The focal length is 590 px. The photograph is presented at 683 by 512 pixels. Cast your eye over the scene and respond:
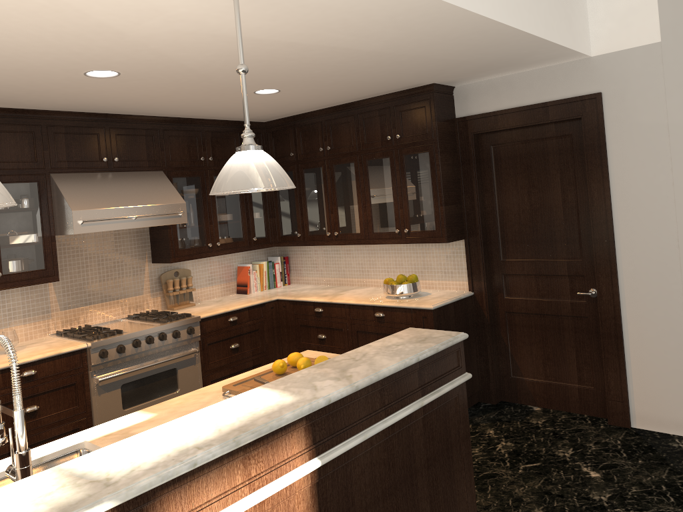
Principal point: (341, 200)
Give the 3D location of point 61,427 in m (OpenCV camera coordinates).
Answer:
(-1.88, 1.52, 3.95)

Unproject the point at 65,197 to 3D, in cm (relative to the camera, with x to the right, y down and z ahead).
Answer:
(-196, -2, 417)

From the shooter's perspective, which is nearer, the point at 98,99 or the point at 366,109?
the point at 98,99

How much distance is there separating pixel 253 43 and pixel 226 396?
1732 mm

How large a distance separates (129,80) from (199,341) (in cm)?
224

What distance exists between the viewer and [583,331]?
4349 millimetres

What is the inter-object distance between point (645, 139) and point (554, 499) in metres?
2.32

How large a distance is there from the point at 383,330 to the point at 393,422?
246 cm

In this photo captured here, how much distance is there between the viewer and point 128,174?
15.5 ft

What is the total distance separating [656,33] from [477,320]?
2470 mm

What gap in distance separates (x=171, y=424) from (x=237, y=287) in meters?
4.03

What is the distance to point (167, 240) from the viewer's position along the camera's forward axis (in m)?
5.02

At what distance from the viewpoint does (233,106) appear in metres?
4.82

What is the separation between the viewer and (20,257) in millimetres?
4114

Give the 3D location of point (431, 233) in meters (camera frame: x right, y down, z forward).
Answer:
(0.72, 0.26, 4.70)

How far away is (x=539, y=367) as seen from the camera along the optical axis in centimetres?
459

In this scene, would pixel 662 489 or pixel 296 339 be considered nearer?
pixel 662 489

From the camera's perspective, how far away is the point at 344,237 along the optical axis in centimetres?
530

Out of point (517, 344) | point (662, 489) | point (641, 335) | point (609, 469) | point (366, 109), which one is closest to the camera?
point (662, 489)

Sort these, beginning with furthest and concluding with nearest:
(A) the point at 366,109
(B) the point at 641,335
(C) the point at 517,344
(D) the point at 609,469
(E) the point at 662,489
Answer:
(A) the point at 366,109 → (C) the point at 517,344 → (B) the point at 641,335 → (D) the point at 609,469 → (E) the point at 662,489

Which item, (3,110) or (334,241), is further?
(334,241)

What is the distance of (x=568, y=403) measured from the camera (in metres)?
4.44

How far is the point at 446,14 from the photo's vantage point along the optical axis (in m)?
2.82
